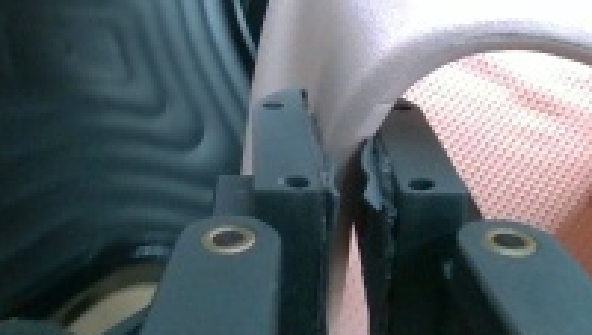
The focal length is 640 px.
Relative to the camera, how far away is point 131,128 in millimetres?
340

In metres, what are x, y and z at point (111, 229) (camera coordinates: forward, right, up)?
(0.289, -0.083, -0.028)

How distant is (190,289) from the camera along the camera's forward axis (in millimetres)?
68

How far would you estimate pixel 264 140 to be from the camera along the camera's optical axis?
0.316ft

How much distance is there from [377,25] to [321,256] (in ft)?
0.134

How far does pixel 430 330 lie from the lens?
87mm

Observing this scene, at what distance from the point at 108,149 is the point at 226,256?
264 millimetres

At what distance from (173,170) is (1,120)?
0.087 metres

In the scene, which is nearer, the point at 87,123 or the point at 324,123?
the point at 324,123

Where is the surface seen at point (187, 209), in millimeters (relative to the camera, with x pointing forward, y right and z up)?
(325, -55, -21)

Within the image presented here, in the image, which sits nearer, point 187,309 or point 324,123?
point 187,309

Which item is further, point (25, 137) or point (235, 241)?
point (25, 137)

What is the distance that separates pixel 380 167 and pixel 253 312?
0.037m

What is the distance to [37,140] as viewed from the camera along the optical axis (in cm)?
29.9

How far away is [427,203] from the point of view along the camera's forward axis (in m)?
0.082

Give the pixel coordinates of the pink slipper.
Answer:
(578, 72)

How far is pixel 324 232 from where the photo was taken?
85mm

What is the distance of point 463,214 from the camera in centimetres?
8.3
